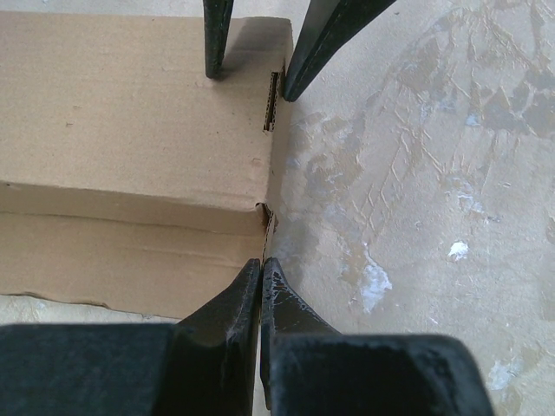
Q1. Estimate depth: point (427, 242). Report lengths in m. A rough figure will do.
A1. About 0.17 metres

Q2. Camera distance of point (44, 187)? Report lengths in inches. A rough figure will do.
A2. About 6 inches

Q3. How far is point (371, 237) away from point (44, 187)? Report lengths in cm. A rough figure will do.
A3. About 15 centimetres

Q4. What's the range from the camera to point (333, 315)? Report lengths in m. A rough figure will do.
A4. About 0.17 metres

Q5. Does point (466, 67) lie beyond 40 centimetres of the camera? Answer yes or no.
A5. No

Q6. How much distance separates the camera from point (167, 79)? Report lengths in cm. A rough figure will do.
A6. About 15 centimetres

